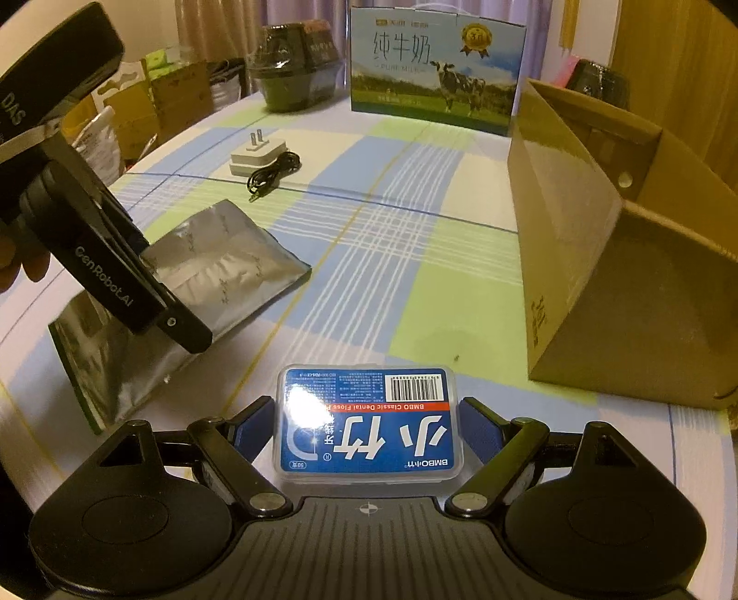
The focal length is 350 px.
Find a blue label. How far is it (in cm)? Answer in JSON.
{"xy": [367, 425], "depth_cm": 12.9}
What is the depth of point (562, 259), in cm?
17.3
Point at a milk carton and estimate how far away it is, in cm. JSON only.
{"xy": [434, 69], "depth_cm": 43.2}
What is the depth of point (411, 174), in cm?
37.5
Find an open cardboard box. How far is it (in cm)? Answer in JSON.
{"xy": [577, 277], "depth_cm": 14.9}
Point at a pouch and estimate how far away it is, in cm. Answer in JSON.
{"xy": [222, 268], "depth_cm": 20.5}
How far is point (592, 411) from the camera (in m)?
0.185
